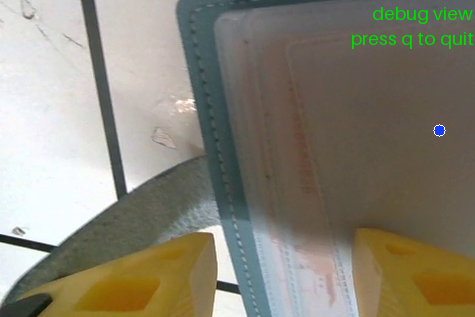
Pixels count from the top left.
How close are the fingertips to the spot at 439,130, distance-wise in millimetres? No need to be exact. 44 mm
